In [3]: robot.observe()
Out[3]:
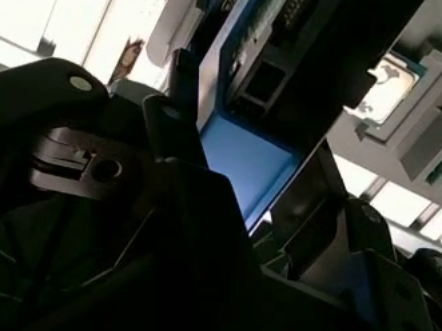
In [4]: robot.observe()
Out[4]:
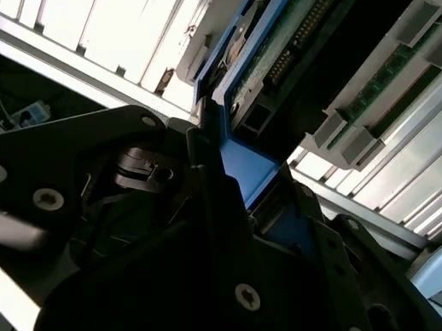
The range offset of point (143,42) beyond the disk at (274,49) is 0.17 m.
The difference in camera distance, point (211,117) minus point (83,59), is -0.16 m.
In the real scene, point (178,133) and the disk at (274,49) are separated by 0.05 m, point to point.
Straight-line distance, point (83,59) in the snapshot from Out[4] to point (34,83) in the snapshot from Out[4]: 1.01 m.
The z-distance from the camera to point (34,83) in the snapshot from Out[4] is 1.14 m.
